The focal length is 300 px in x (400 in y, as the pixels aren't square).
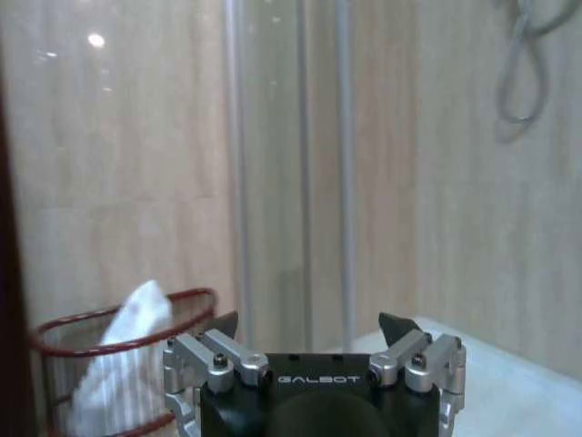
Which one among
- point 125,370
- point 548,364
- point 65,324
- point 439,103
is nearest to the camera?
point 125,370

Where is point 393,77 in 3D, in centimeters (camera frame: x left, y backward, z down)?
(-35.2, -104.3, -38.5)

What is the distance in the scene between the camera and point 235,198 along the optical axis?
0.821m

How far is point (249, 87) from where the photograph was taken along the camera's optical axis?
2.595ft

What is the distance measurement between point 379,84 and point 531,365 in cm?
79.0

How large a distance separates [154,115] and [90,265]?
1.001 feet

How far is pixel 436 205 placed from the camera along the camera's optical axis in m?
1.101

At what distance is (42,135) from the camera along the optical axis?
63.4 cm

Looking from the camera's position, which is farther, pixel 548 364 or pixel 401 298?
pixel 401 298

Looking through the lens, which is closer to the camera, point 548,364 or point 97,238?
point 97,238

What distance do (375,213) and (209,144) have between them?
23.01 inches

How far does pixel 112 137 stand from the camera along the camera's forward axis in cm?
69.7

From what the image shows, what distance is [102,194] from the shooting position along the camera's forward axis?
69.3 centimetres

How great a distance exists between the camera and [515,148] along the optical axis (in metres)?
0.880

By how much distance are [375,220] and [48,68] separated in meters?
0.942

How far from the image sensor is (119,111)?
27.57 inches

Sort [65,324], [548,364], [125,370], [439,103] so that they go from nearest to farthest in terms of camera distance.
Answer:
[125,370] → [65,324] → [548,364] → [439,103]

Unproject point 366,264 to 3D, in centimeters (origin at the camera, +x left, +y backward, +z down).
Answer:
(-25.7, -103.7, 10.6)

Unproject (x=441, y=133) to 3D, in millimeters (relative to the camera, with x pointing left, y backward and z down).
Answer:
(-533, -1064, -244)

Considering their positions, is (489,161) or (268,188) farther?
(489,161)

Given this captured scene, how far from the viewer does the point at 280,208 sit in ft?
2.519

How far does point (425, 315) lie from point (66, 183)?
1.177 m

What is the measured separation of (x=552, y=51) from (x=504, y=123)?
166 mm
